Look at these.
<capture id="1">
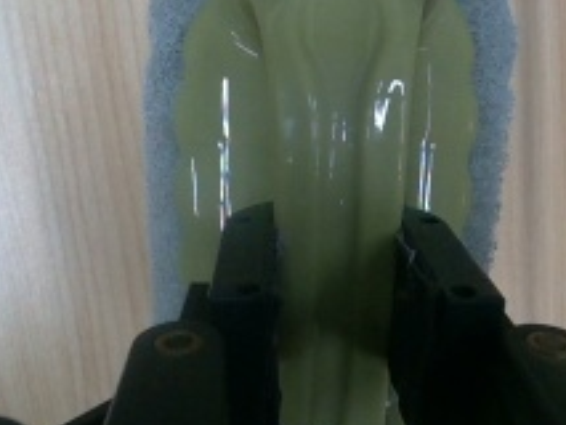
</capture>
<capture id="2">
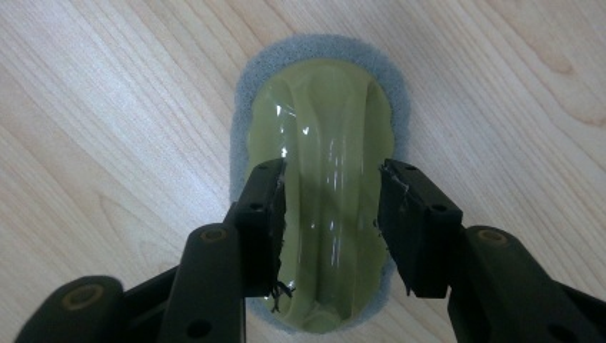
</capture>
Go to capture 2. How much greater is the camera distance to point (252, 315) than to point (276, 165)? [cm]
approx. 6.5 cm
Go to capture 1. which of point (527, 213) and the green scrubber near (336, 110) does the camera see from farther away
point (527, 213)
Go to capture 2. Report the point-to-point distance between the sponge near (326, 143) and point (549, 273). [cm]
approx. 16.4 cm
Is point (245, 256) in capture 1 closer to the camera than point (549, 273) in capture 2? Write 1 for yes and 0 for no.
1
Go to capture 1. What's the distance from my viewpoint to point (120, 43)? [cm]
approx. 19.8 cm
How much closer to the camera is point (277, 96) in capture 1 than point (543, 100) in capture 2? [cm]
6.3 cm
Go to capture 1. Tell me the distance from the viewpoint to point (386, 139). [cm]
approx. 9.5 cm
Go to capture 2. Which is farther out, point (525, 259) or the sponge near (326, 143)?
the sponge near (326, 143)
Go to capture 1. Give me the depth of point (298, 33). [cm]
approx. 9.3 cm
